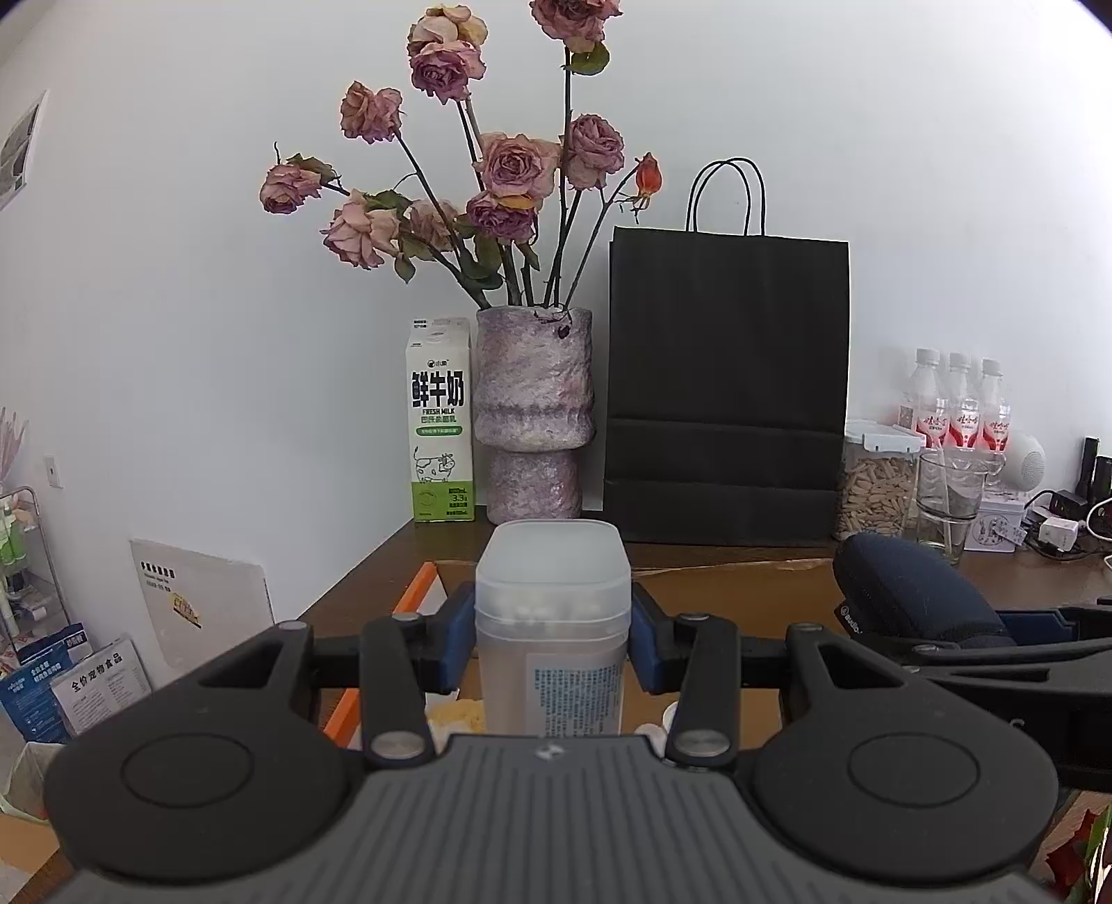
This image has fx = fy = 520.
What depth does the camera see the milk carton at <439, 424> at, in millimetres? Around 578 millimetres.
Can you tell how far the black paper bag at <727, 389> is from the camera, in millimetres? Around 508 millimetres.
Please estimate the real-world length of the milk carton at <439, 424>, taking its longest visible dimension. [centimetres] Around 23.8 centimetres.
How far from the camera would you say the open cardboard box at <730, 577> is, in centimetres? Around 31.8 centimetres.
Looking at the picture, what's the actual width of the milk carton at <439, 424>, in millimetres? Around 72 millimetres.
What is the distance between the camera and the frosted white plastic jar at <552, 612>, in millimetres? Around 115 millimetres.
